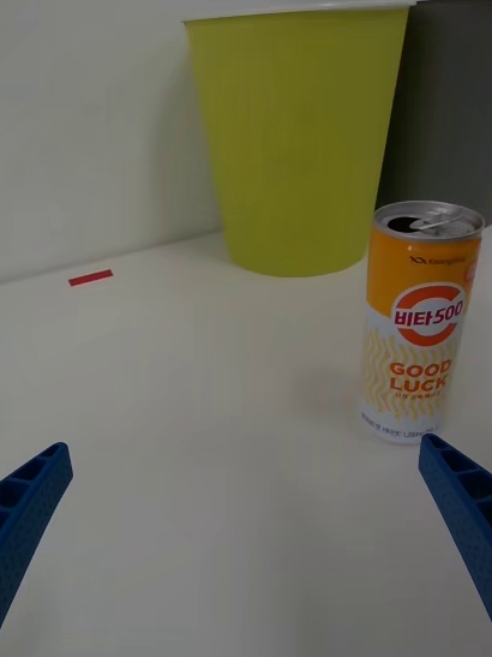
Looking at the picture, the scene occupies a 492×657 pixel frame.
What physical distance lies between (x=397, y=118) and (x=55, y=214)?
1.241 feet

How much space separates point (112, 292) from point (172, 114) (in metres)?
0.204

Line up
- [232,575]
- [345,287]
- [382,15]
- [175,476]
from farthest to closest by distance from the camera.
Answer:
1. [345,287]
2. [382,15]
3. [175,476]
4. [232,575]

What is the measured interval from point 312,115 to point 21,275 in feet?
1.146

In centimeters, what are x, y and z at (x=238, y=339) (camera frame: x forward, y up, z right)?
(39.0, -0.9, -0.6)

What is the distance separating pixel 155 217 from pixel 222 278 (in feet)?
0.427

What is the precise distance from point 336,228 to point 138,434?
0.270 meters

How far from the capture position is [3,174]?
46.0 cm

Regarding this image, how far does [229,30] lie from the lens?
1.162ft

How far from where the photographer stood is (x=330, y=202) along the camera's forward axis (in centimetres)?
43.2

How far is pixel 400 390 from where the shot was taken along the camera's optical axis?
25.7 cm

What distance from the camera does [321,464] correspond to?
270mm

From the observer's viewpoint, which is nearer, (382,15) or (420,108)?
(382,15)

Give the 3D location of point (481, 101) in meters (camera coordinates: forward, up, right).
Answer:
(0.454, 0.223, 0.232)

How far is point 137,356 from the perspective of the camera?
377 mm

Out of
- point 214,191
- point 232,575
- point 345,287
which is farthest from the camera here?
point 214,191

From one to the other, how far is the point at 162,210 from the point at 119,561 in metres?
0.409

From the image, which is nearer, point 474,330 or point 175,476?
point 175,476

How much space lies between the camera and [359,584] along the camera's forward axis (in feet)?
0.678

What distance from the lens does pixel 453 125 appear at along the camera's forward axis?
0.471m

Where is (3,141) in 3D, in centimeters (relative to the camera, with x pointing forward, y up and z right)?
(44.6, 18.0, -23.3)

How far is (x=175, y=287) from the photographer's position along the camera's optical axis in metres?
0.475

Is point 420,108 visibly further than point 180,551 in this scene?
Yes
